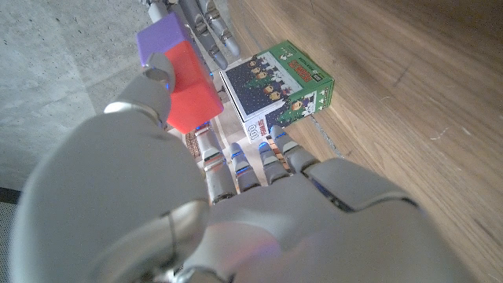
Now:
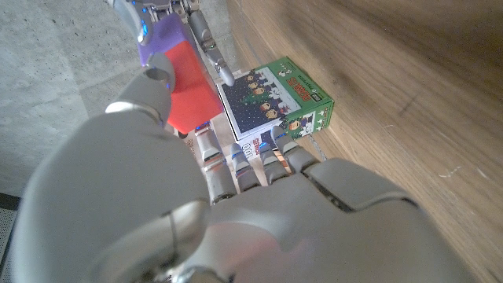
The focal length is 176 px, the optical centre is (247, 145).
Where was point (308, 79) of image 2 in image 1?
[309, 61]
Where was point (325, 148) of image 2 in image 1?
[327, 127]
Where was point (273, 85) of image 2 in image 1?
[275, 68]
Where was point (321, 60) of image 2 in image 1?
[321, 40]
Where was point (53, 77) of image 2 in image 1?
[61, 76]
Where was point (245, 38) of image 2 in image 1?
[245, 25]
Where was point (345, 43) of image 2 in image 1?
[343, 21]
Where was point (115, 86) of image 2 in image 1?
[120, 82]
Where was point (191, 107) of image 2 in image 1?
moved
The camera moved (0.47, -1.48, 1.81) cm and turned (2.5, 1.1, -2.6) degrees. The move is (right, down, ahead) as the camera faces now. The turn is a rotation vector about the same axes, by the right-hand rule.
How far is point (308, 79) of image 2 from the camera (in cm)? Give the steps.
In image 1: (309, 61)
Lens distortion: small, but non-square pixels can throw off triangulation
Depth: about 29.3 cm
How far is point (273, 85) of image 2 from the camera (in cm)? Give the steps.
In image 1: (275, 68)
Lens distortion: small, but non-square pixels can throw off triangulation
Depth: about 30.3 cm
